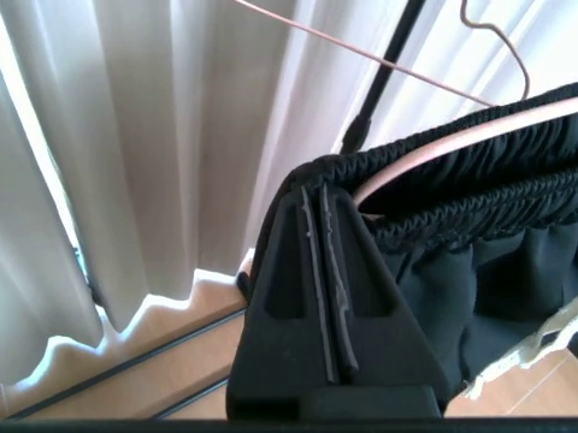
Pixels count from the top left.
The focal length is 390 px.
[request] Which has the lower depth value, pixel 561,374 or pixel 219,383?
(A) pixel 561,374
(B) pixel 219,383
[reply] B
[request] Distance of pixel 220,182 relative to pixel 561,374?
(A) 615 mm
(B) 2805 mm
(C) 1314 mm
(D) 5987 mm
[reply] C
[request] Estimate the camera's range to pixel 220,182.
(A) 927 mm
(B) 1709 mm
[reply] A
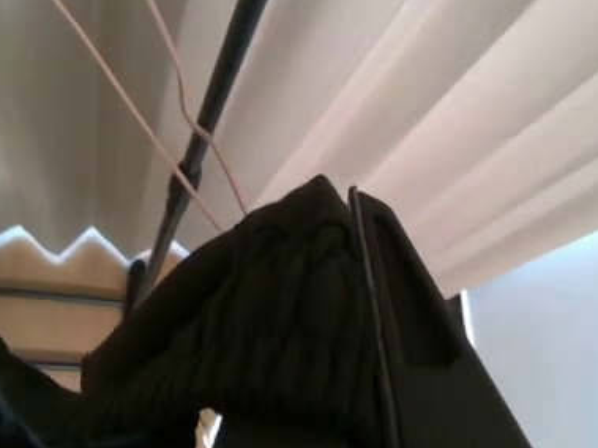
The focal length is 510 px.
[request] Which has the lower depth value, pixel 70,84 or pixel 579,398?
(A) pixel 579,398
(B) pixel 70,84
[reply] B
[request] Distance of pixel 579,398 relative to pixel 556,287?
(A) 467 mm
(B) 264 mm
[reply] B
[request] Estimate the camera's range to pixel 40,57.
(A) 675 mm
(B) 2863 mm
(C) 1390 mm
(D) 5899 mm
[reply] A
